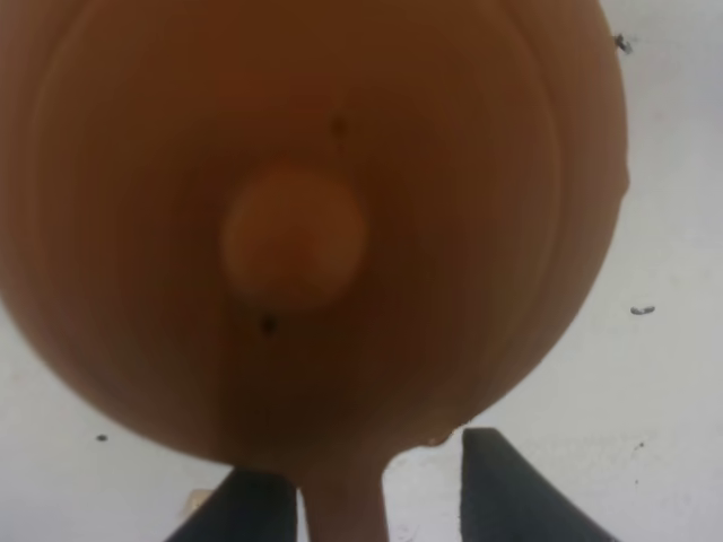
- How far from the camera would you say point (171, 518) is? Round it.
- Looks like 19 centimetres.
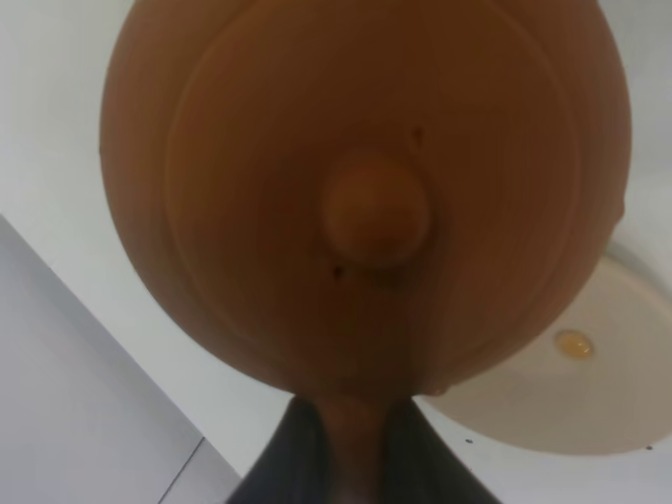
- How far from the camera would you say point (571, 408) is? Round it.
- Looks like 24 centimetres.
